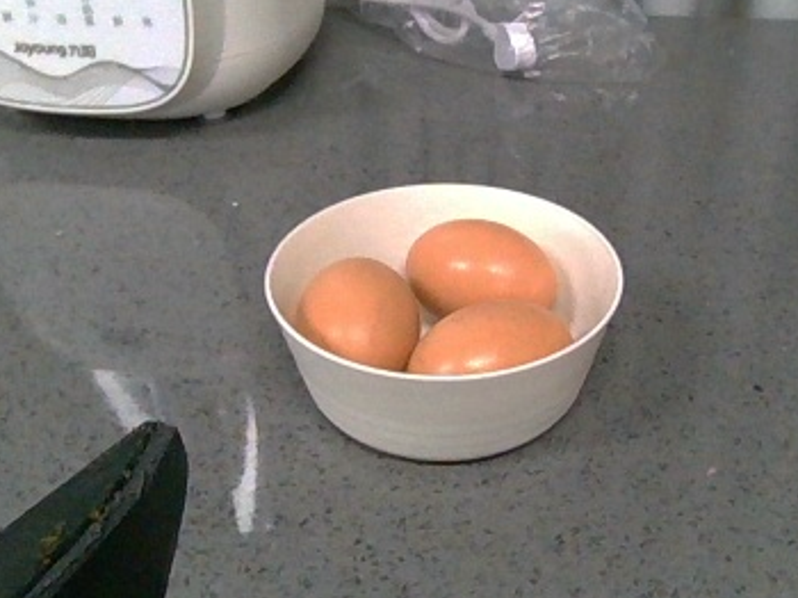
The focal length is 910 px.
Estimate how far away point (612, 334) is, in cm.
35.2
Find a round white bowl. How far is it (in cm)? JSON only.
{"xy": [418, 416], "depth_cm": 27.0}
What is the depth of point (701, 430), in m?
0.306
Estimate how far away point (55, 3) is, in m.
0.452
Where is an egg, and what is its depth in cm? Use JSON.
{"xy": [356, 306], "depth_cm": 29.3}
